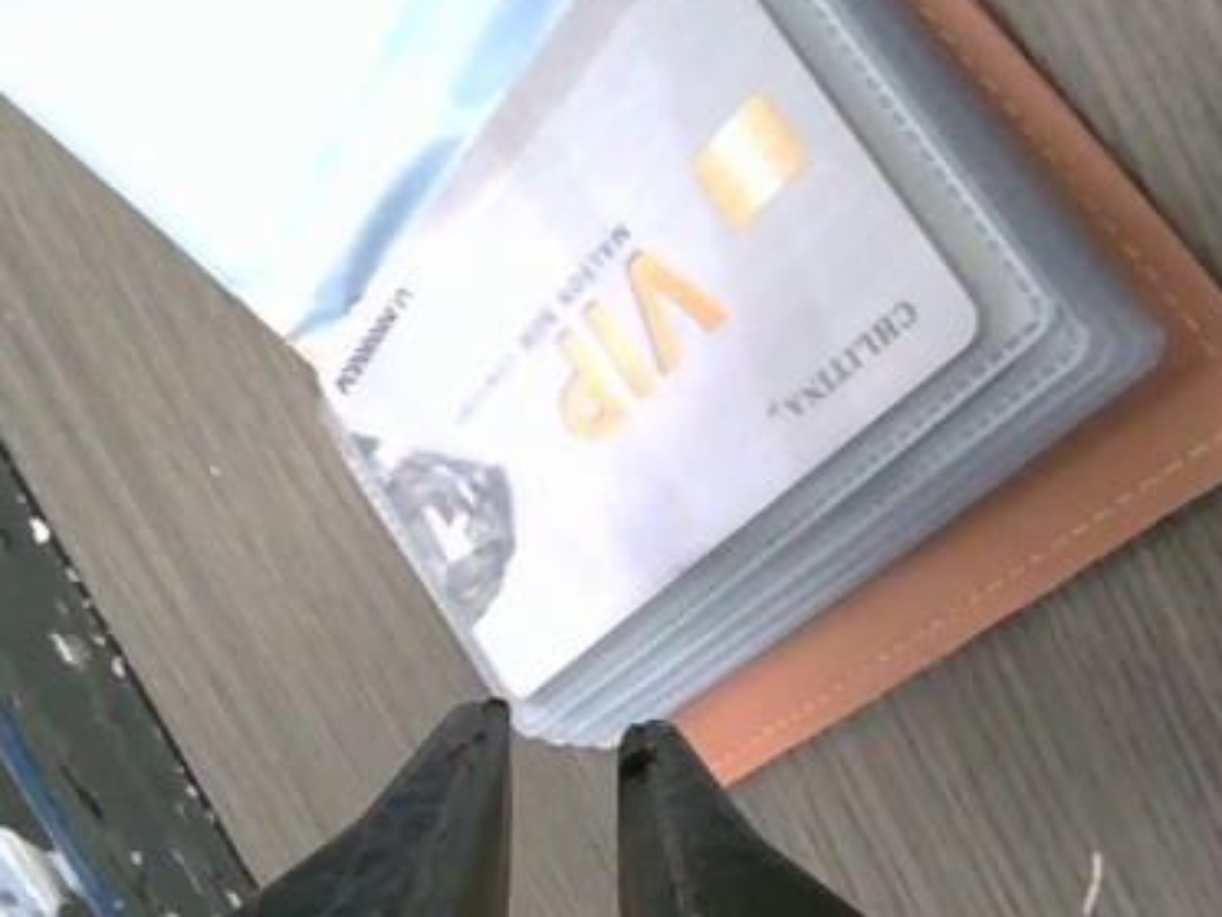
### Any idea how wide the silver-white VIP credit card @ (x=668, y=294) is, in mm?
53

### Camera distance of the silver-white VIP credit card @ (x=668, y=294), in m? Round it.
0.15

